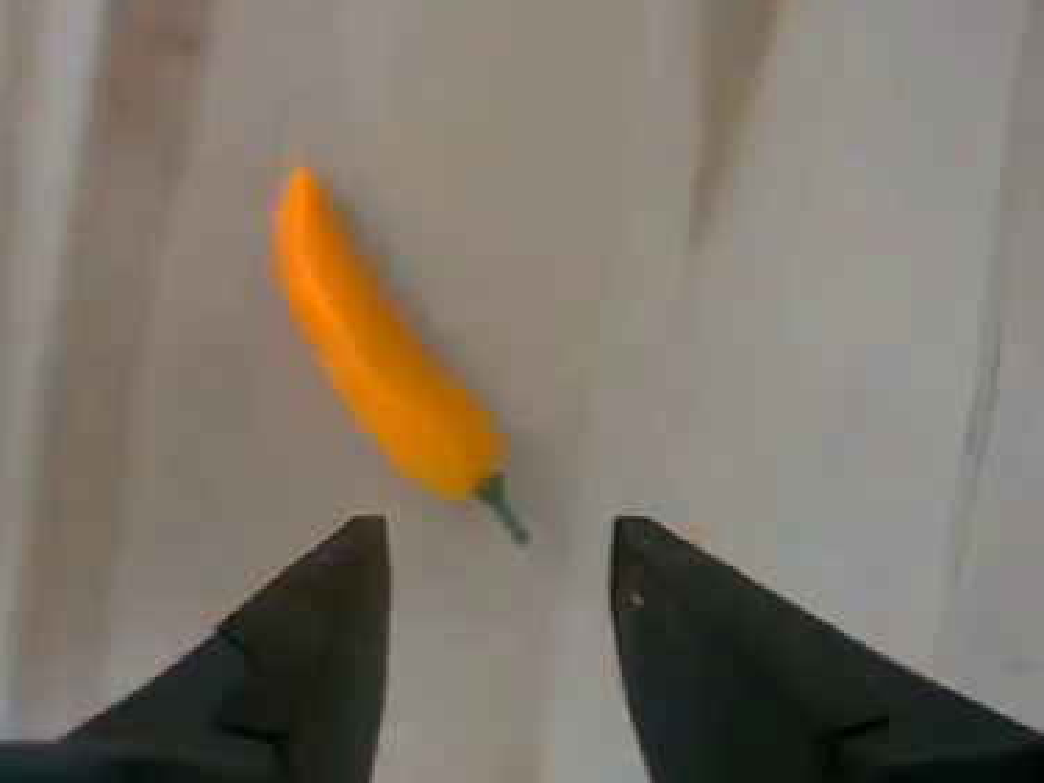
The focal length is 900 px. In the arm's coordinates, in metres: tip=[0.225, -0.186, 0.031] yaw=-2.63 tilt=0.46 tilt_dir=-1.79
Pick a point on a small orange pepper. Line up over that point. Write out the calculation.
Small orange pepper: pixel (417, 412)
Going straight down, the gripper lands at: (412, 522)
Offset right in the image: about -0.004 m
Offset up in the image: about 0.018 m
Image right, in the arm's axes = (cos(yaw), sin(yaw)) = (cos(-2.63), sin(-2.63)) = (-0.872, -0.490)
Image up, in the arm's axes = (-sin(yaw), cos(yaw)) = (0.490, -0.872)
Move = offset right * image right + offset up * image up = -0.004 * (-0.872, -0.490) + 0.018 * (0.490, -0.872) = (0.012, -0.014) m
New position = tip + move = (0.225, -0.186) + (0.012, -0.014) = (0.237, -0.200) m
Length of the move = sqrt(0.012^2 + (-0.014)^2) = 0.018 m
Lined up already (within 0.02 m)? 0.018 < 0.02, so yes
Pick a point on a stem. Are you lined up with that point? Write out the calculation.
Stem: pixel (492, 492)
Going straight down, the gripper lands at: (412, 522)
Offset right in the image: about 0.012 m
Offset up in the image: about 0.005 m
Image right, in the arm's axes = (cos(yaw), sin(yaw)) = (cos(-2.63), sin(-2.63)) = (-0.872, -0.490)
Image up, in the arm's axes = (-sin(yaw), cos(yaw)) = (0.490, -0.872)
Move = offset right * image right + offset up * image up = 0.012 * (-0.872, -0.490) + 0.005 * (0.490, -0.872) = (-0.008, -0.010) m
New position = tip + move = (0.225, -0.186) + (-0.008, -0.010) = (0.217, -0.196) m
Length of the move = sqrt((-0.008)^2 + (-0.010)^2) = 0.013 m
Lined up (within 0.02 m)? 0.013 < 0.02, so yes
